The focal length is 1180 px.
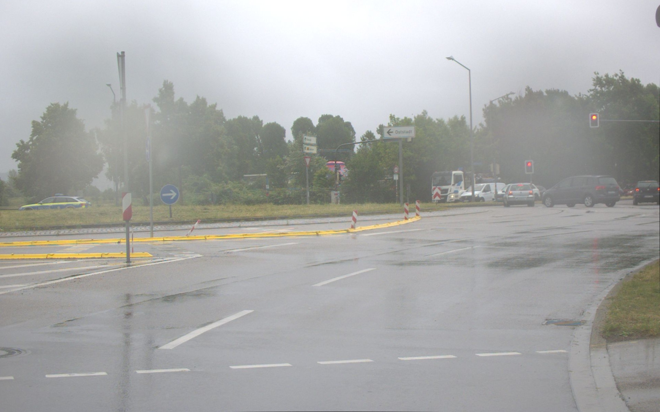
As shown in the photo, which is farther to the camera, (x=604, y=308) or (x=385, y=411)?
(x=604, y=308)

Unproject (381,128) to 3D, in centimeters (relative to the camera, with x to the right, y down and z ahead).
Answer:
(208, -285, 4577)

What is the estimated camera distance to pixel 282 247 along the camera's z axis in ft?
79.8

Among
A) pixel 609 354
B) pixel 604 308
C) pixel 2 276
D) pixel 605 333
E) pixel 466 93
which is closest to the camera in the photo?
pixel 609 354

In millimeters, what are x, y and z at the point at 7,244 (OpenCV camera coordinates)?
(-7126, 956, 26176)

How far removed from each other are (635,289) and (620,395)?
249 inches

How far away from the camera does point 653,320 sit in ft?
37.9

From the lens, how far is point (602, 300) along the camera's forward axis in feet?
47.1

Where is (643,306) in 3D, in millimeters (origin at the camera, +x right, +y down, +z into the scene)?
(3427, 1131, 12788)

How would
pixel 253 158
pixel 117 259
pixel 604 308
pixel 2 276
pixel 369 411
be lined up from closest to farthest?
pixel 369 411, pixel 604 308, pixel 2 276, pixel 117 259, pixel 253 158

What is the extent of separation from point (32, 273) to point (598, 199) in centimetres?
4531

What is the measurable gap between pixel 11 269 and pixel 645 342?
39.9ft

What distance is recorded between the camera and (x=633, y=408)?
800cm

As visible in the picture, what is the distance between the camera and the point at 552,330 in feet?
39.5

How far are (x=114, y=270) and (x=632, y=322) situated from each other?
9786 millimetres

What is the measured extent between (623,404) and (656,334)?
3.00 metres

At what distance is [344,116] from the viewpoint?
150 ft

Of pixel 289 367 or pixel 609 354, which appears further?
pixel 609 354

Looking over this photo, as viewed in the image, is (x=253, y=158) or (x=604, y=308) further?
(x=253, y=158)

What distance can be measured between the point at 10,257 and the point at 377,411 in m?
15.4

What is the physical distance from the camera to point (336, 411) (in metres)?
7.73

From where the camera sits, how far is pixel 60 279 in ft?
57.7

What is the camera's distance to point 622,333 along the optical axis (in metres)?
11.0
